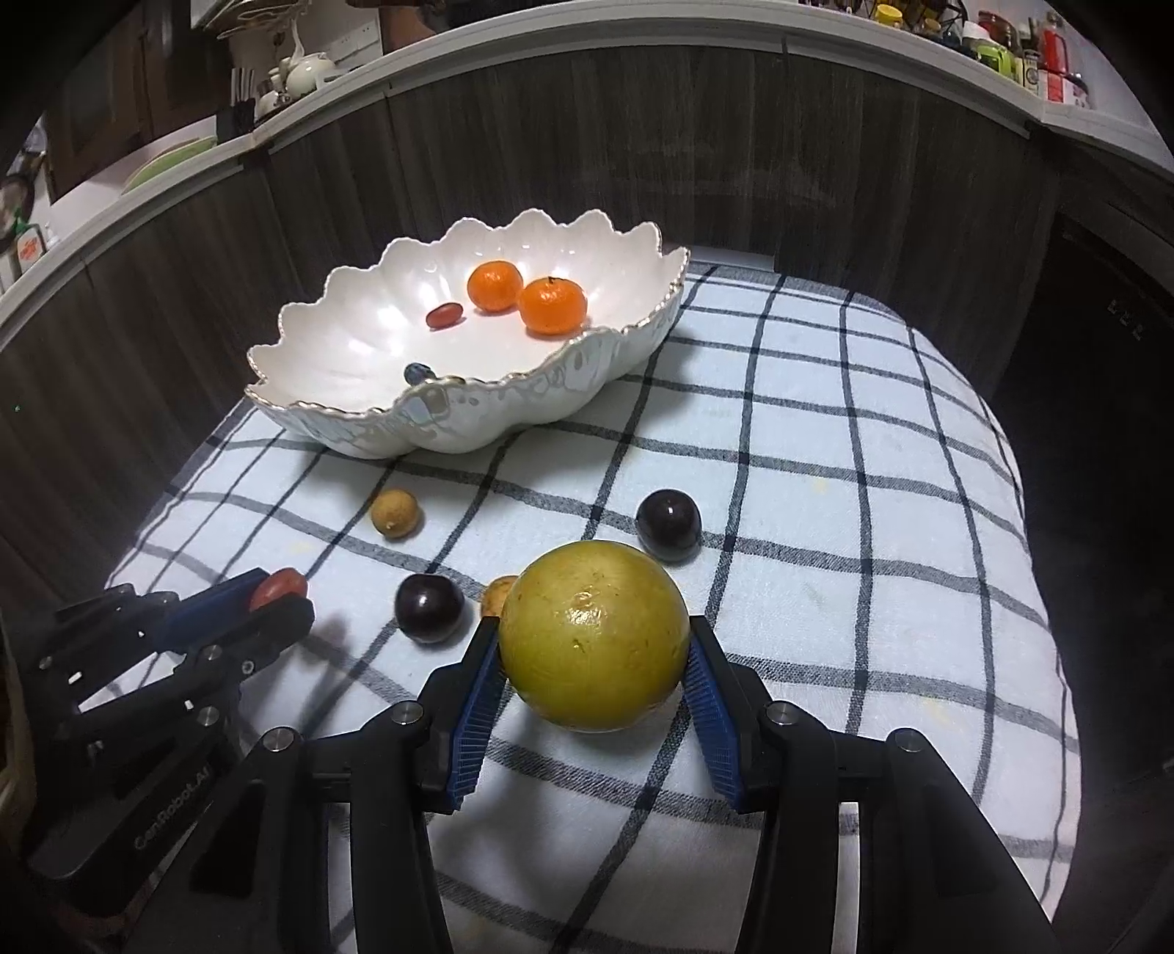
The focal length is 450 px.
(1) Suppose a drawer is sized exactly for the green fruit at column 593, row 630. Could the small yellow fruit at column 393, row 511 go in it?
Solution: yes
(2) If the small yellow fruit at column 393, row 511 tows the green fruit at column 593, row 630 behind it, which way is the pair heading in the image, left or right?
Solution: left
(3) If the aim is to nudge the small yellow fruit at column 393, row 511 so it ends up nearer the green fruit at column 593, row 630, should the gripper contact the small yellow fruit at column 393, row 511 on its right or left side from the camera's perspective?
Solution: left
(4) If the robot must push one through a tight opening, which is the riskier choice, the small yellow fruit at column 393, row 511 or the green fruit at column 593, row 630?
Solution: the green fruit
